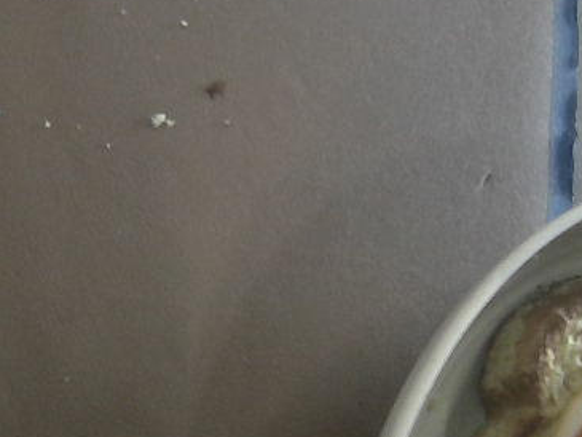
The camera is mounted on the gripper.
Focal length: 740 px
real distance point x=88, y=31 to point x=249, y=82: 4.0 cm
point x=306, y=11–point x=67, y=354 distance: 10.5 cm
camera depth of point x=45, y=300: 16.1 cm
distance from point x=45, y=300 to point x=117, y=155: 3.7 cm
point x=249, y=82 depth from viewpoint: 18.7 cm
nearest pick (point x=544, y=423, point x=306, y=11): Point x=544, y=423
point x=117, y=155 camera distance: 17.1 cm
